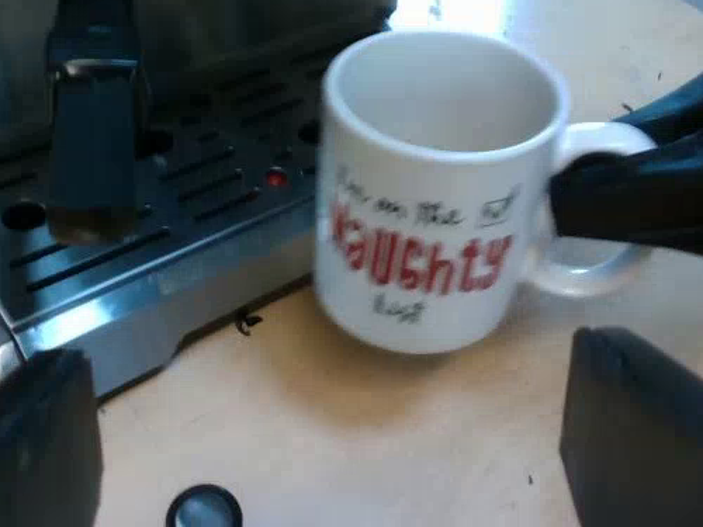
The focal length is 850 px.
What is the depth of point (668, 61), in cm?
62.0
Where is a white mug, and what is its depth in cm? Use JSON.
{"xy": [440, 190], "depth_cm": 27.7}
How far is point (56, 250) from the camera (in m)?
0.363
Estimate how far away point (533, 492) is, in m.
0.365
